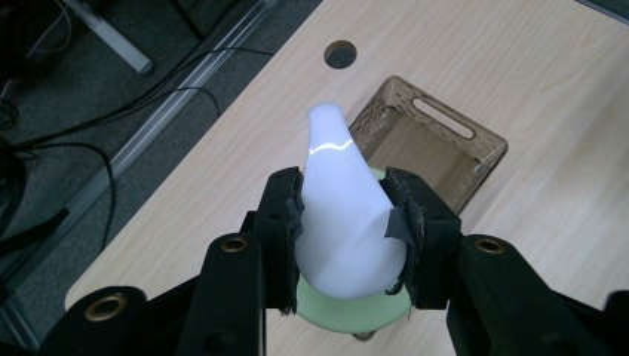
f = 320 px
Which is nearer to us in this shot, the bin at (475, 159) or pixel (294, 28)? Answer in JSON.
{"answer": "bin at (475, 159)"}
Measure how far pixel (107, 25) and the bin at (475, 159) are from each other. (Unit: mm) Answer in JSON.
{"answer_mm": 1539}
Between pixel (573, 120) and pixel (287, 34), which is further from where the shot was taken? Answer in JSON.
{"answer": "pixel (287, 34)"}
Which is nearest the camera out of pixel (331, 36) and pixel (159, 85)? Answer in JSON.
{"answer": "pixel (331, 36)"}
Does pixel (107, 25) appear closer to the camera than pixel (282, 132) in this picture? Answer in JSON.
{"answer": false}
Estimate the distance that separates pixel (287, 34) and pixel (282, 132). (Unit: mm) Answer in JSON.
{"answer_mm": 923}
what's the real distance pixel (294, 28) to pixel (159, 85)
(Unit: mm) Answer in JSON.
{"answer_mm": 577}
